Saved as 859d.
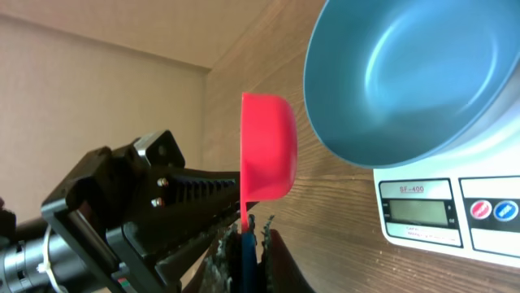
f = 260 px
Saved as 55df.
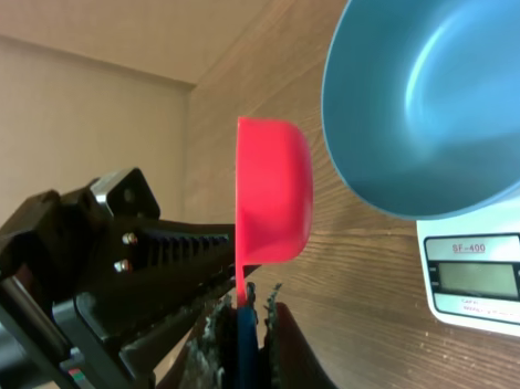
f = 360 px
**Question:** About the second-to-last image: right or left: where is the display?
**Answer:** right

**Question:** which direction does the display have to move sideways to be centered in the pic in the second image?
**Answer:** left

